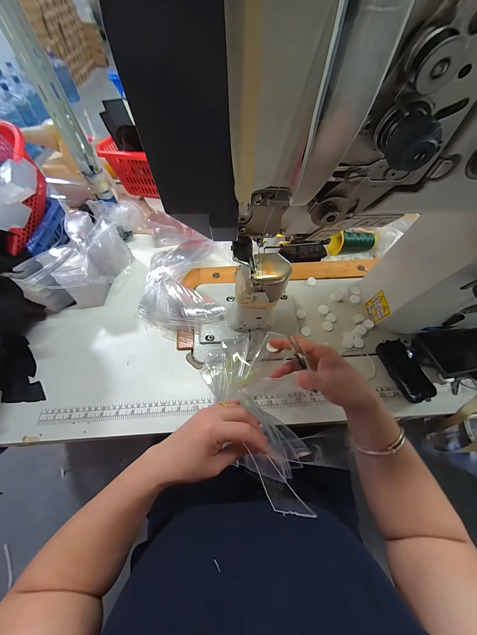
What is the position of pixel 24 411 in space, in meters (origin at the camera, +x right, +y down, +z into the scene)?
(-0.357, 0.158, 0.373)

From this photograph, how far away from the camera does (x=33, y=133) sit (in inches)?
20.66

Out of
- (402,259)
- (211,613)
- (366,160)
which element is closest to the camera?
(366,160)

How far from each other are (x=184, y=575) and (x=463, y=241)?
48.0 cm

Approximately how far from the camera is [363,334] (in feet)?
1.48

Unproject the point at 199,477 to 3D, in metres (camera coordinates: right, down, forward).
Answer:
(-0.042, 0.171, 0.240)

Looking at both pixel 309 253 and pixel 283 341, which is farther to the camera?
pixel 309 253

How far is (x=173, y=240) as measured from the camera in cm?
60.5

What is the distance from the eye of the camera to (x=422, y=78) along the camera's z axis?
3.73 inches

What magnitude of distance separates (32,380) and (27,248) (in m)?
0.29

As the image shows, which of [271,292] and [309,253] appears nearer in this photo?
[271,292]

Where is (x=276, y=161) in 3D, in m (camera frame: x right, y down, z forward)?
(0.024, -0.099, 0.142)

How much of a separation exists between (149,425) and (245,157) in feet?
1.29

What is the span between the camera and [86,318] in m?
0.48

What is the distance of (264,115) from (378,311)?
1.398ft

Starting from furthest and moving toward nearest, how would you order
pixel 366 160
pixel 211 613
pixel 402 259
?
pixel 402 259
pixel 211 613
pixel 366 160

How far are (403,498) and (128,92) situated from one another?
456mm

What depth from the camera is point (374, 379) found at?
41.5cm

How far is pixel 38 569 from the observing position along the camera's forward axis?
9.33 inches

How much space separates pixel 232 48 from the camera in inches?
3.84

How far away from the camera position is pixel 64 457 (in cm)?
94.9

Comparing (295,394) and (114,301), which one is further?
(114,301)

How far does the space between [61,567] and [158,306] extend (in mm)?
364
